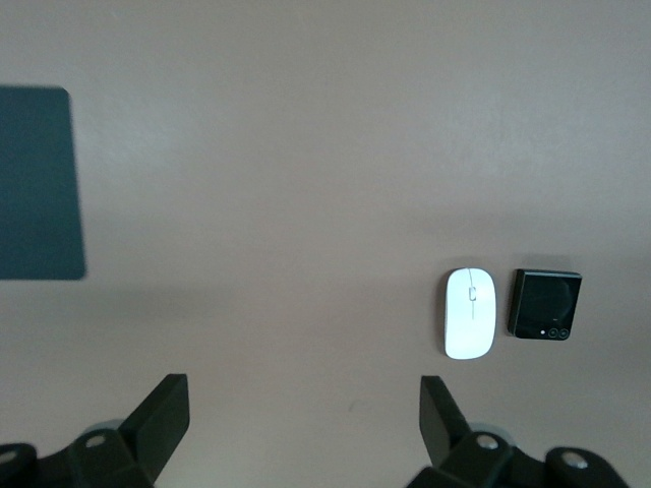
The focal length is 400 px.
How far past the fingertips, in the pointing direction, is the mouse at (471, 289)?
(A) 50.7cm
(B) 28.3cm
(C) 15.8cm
B

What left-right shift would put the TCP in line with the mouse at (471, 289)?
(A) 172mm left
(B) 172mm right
B

